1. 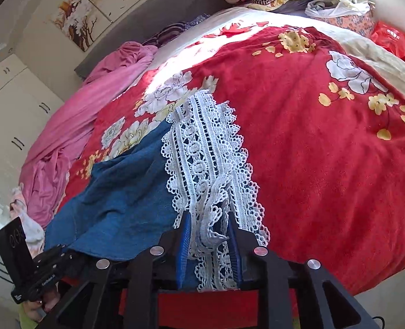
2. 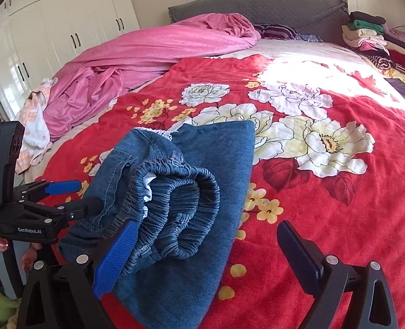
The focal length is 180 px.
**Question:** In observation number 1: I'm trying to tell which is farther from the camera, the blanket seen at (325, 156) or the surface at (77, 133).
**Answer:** The surface at (77, 133), by depth.

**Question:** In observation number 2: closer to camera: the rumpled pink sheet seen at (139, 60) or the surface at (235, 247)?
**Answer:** It looks like the surface at (235, 247) is nearer.

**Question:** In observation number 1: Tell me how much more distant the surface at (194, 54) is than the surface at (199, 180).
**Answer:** 32.5 cm.

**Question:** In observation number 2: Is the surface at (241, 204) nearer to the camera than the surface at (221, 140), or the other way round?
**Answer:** The nearer one is the surface at (241, 204).

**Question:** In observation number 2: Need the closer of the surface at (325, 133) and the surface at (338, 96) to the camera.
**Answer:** The surface at (325, 133) is closer.

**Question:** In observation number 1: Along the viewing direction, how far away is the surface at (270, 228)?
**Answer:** About 12.3 cm from the camera.

